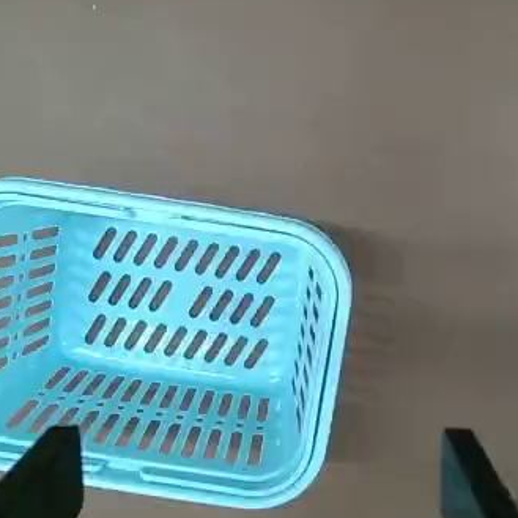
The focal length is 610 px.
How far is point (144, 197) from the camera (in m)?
0.462
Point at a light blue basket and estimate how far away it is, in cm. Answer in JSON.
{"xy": [173, 326], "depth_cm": 65.1}
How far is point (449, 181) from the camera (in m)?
0.628
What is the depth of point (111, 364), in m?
0.653
